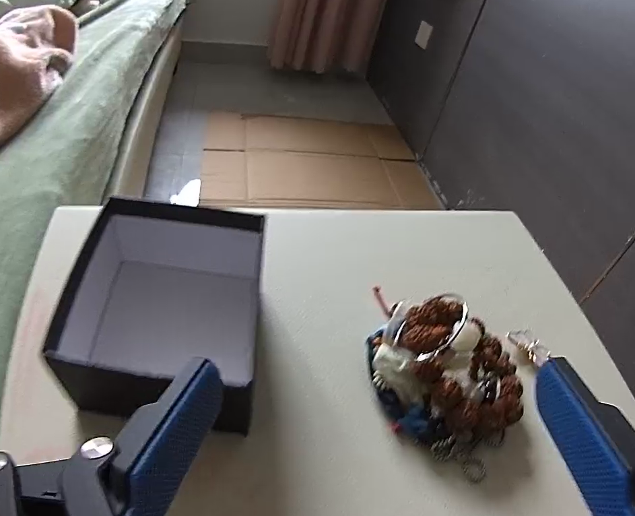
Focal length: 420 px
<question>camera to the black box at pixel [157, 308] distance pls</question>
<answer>0.251 meters.</answer>
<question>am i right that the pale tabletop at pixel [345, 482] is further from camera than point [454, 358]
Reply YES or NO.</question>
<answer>NO.</answer>
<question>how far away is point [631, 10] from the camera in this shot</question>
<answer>0.480 meters.</answer>
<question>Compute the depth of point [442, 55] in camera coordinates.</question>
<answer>1.115 meters.</answer>
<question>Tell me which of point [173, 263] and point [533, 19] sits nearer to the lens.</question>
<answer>Point [173, 263].</answer>
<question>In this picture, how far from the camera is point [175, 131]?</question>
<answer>1.188 meters.</answer>
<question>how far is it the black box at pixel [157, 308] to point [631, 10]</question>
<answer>0.835 meters.</answer>
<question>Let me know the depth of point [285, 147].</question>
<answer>1.220 meters.</answer>
